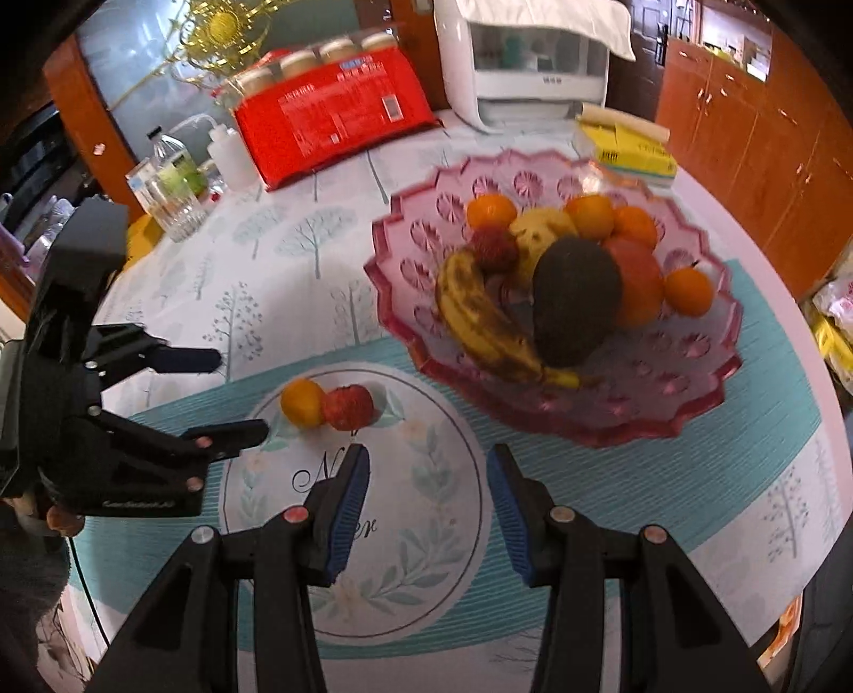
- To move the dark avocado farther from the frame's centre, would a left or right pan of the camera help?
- Left.
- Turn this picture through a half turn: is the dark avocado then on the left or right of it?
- Left.
